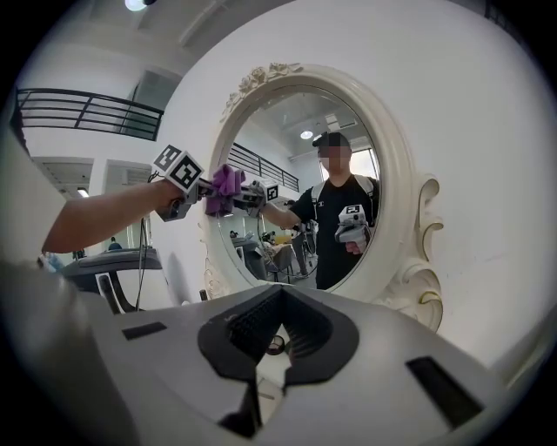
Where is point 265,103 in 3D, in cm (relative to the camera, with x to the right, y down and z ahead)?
(-5.2, -36.8, 32.7)

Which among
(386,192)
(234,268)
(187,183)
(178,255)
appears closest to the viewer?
(386,192)

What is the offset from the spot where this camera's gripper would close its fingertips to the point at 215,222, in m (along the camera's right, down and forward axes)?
(-0.203, -0.049, 0.286)

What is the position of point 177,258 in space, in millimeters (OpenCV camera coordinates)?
(-617, 220, 652)

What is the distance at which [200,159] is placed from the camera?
420 millimetres

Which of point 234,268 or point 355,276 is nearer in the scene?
point 355,276

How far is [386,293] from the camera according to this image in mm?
158

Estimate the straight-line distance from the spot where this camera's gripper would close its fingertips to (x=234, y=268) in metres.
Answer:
0.30

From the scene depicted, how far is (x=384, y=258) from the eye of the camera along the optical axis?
0.16m

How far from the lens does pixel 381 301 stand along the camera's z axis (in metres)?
0.16

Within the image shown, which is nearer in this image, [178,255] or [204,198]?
[204,198]

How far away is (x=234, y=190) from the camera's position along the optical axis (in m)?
0.36

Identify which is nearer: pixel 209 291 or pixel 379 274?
pixel 379 274

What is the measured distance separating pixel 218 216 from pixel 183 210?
13.5 centimetres

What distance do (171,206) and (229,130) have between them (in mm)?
300

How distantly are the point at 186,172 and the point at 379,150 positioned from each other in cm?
34.7

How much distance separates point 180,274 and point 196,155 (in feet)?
2.25

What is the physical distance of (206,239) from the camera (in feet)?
1.29

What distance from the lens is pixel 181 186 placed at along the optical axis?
22.6 cm

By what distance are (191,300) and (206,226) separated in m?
0.60

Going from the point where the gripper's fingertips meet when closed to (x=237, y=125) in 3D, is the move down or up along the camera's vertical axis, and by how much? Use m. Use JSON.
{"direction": "up", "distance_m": 0.369}

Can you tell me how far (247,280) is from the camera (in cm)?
34.9

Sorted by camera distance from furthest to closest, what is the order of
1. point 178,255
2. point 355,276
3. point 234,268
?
point 178,255 > point 234,268 > point 355,276

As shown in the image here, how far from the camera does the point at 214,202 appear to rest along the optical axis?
0.37m

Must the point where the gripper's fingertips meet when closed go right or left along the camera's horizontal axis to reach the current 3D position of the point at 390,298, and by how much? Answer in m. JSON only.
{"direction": "right", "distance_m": 0.180}

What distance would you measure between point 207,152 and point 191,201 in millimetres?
232

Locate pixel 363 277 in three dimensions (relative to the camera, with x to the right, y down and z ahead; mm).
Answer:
(129, 89, 180)
